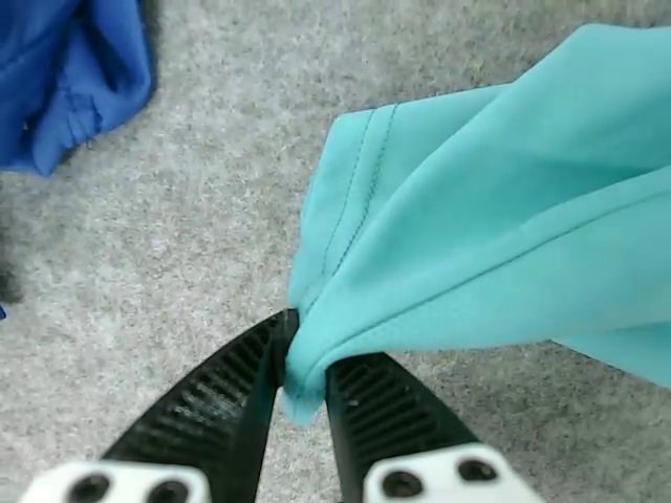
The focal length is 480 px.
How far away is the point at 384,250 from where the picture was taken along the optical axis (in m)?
0.124

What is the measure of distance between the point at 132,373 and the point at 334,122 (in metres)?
0.123

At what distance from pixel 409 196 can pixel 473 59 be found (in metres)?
0.056

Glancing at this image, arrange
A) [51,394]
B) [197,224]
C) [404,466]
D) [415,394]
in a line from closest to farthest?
[404,466], [415,394], [197,224], [51,394]

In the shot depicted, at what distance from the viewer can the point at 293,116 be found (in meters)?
0.155

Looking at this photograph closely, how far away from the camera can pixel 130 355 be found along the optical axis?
18.3 cm

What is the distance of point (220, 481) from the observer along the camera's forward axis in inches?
2.97

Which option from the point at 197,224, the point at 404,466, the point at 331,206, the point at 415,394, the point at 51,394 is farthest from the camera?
the point at 51,394

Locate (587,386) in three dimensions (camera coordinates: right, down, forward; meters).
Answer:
(0.099, 0.052, 0.180)

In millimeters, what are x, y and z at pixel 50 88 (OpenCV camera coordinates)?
(-82, -48, 144)

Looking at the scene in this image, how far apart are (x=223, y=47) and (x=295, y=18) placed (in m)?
0.024

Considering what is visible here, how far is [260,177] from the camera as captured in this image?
16.1 centimetres

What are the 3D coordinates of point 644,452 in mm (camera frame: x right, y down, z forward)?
(127, 81, 188)

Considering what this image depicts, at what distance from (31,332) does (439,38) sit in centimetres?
18.0

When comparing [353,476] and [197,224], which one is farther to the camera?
[197,224]

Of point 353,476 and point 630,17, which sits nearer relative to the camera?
point 353,476

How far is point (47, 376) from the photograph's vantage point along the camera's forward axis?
189 millimetres

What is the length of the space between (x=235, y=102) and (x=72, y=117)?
50 millimetres

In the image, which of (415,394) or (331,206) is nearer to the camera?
(415,394)

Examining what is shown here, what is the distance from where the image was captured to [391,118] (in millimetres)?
138

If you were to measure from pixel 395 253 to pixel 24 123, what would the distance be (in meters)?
0.119

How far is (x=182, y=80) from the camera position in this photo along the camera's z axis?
6.03 inches

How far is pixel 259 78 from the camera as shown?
152mm
